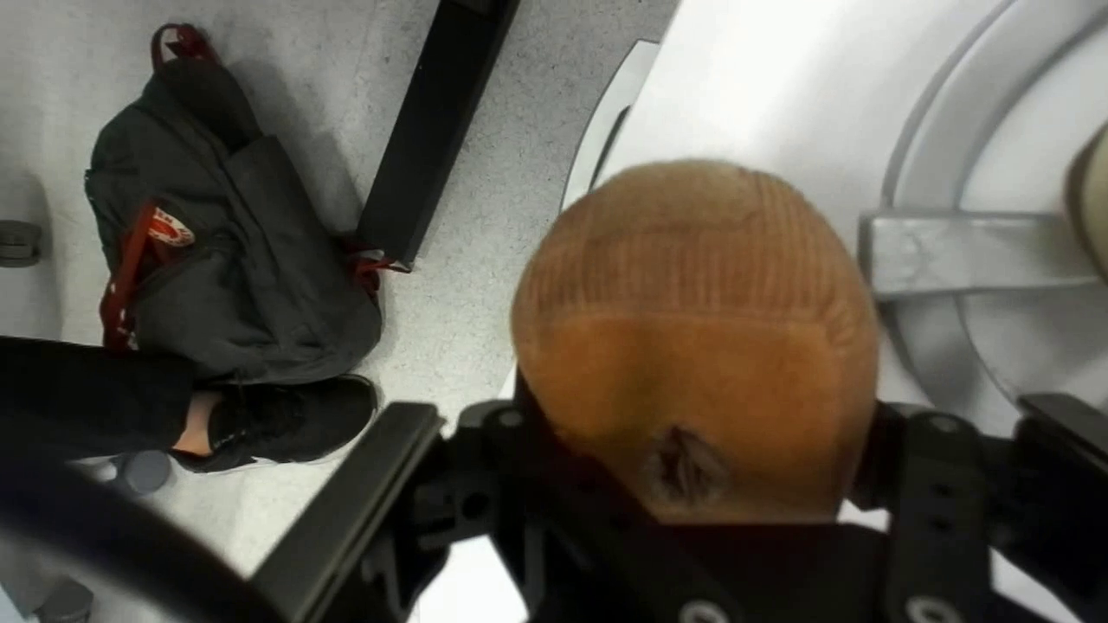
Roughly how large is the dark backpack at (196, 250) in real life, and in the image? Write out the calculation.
Real size ≈ 32.6 cm
Edge pixels: (116, 117), (276, 383)
Apparent size = √((276 − 116)² + (383 − 117)²) = 310 px
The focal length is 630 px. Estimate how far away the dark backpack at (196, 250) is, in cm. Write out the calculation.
Depth = focal length × real size / apparent size = 630 × 32.6 / 310 = 66.3 cm
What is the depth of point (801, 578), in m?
0.085
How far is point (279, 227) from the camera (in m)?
0.625
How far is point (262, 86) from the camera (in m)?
0.722
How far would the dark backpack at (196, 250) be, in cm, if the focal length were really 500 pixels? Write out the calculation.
Depth = focal length × real size / apparent size = 500 × 32.6 / 310 = 52.6 cm
